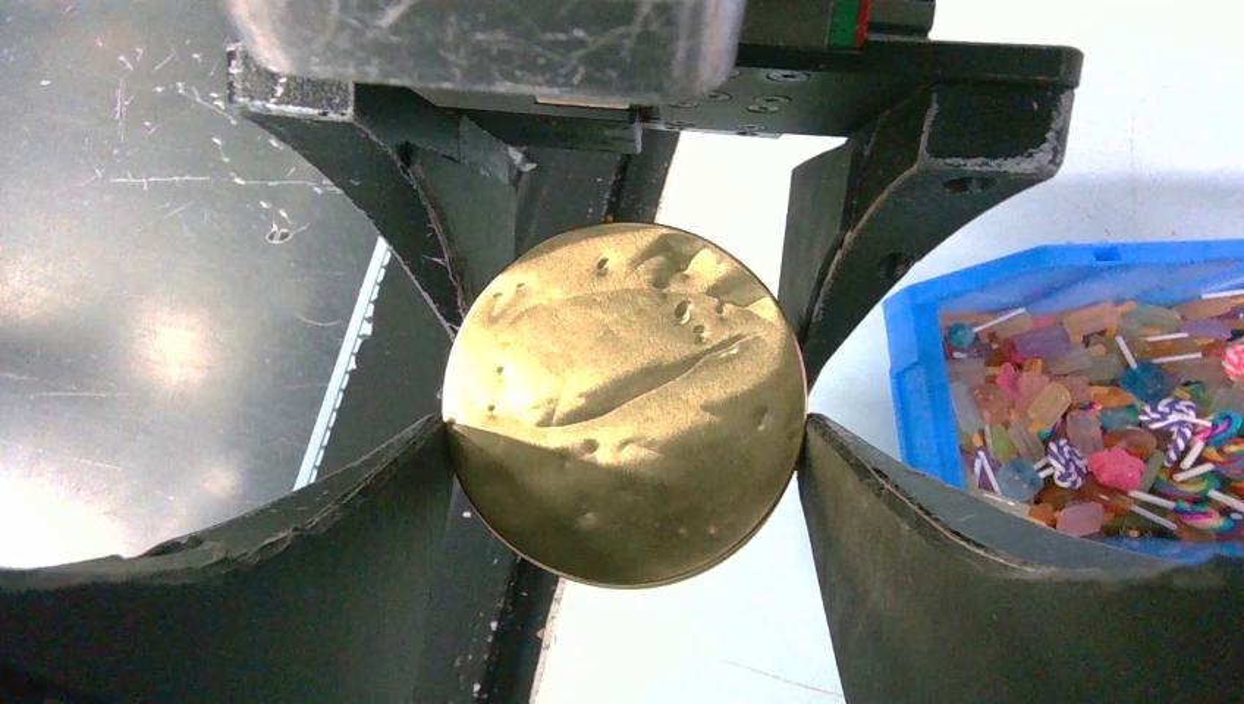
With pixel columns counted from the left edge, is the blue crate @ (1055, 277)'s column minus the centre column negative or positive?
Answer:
Positive.
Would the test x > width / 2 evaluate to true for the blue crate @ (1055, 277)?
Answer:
Yes.
